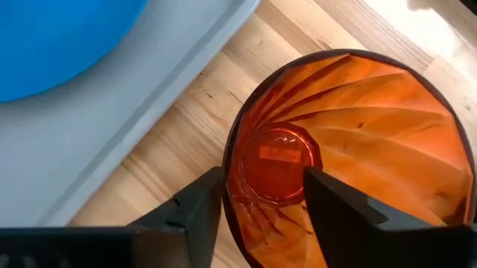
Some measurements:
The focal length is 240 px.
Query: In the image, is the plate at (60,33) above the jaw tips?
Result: Yes.
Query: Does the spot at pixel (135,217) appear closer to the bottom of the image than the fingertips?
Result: Yes.
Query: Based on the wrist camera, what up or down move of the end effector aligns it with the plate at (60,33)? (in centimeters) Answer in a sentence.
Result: For the arm to point straight at the plate, its up/down shift in the gripper's own frame is 6.3 cm up.
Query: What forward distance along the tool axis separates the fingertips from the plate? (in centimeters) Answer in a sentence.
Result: In the gripper's forward direction, the gap from the tips to the plate measures 10.0 cm.
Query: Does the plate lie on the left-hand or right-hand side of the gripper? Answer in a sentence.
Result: The lateral correction needed for the plate is to the left.
